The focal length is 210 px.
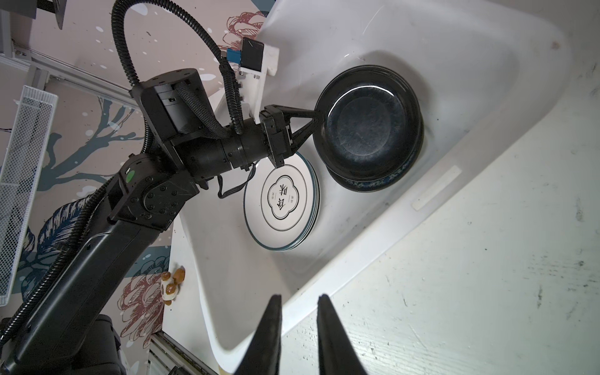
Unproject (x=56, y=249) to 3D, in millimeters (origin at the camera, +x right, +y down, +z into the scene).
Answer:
(-650, 163, 563)

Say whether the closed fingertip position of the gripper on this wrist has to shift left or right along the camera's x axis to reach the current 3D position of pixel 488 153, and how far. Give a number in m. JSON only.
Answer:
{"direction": "right", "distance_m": 0.122}

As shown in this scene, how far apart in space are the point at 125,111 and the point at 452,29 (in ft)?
2.937

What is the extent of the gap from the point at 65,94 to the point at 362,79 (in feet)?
2.685

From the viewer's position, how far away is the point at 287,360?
37.1 centimetres

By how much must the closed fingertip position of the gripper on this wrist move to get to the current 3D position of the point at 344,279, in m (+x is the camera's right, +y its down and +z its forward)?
(0.040, 0.026, 0.085)

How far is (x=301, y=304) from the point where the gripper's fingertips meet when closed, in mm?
122

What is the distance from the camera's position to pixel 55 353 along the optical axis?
0.222 metres

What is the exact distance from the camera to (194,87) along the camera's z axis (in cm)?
22.9

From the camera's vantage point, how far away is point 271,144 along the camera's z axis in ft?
0.893

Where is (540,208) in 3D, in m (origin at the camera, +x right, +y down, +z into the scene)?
(0.247, 0.023, 0.214)

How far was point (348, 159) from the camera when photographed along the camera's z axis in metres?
0.328

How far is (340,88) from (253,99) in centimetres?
13.7

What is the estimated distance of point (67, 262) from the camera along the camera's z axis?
0.725 feet

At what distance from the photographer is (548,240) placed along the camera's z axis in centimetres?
20.8

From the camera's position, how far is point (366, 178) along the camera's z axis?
30.3 cm

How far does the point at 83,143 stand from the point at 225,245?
0.595 metres

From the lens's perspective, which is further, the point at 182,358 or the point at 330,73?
the point at 182,358

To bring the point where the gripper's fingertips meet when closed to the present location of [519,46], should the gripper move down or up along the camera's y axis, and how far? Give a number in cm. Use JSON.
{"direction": "up", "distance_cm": 13.1}

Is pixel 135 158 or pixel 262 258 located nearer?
pixel 135 158

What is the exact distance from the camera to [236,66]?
10.30 inches

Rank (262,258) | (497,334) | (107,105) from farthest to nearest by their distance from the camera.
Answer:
(107,105)
(262,258)
(497,334)

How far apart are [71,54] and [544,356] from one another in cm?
101.8

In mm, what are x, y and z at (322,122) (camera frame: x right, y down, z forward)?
(37, -90, 333)

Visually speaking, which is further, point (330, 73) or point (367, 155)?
point (330, 73)

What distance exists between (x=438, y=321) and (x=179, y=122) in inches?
14.64

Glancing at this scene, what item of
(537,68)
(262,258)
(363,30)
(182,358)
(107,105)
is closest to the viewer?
(537,68)
